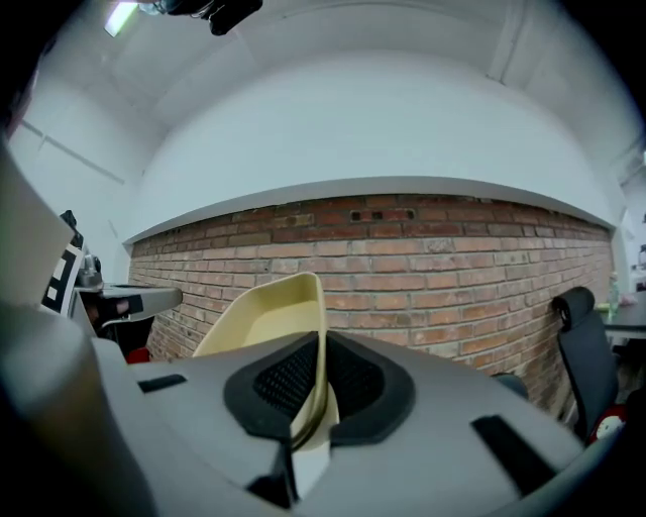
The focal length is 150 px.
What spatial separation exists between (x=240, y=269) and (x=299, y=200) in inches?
13.98

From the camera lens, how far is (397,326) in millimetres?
410

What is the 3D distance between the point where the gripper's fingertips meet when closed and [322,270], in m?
0.390

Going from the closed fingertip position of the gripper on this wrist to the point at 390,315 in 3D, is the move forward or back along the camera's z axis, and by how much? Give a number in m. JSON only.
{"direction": "forward", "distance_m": 0.316}

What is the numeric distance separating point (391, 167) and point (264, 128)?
22.11 inches

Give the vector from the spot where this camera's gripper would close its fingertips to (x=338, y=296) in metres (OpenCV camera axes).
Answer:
(0.058, 0.071, 0.361)

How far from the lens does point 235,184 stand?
1.598 feet

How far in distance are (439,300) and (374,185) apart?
406 mm

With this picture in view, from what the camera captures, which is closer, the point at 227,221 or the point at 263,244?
the point at 263,244

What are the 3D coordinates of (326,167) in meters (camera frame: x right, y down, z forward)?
(0.013, -0.268, 0.415)

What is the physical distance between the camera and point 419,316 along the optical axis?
1.315 feet

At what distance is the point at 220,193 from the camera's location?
1.635 ft

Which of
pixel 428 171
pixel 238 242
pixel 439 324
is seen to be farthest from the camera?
pixel 238 242

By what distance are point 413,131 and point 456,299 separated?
571 mm

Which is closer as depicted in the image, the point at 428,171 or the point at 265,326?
the point at 265,326

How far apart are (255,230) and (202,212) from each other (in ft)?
0.906

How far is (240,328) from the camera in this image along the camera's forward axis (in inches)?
6.19

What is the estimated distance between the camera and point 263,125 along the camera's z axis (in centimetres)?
53.4

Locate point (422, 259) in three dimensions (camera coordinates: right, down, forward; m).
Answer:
(0.318, 0.006, 0.433)

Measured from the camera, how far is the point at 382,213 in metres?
0.490

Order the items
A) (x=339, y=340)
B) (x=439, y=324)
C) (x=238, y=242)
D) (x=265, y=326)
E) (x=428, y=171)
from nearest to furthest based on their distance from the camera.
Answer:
(x=339, y=340), (x=265, y=326), (x=428, y=171), (x=439, y=324), (x=238, y=242)

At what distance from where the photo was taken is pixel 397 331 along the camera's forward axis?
16.03 inches

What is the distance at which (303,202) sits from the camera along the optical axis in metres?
0.565

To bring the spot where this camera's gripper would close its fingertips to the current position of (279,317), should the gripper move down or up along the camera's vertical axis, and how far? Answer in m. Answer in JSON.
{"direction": "down", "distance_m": 0.021}

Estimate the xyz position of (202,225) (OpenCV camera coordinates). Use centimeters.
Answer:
(-64.4, -16.8, 68.7)

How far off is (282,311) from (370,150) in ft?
1.601

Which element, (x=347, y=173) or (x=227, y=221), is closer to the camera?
(x=347, y=173)
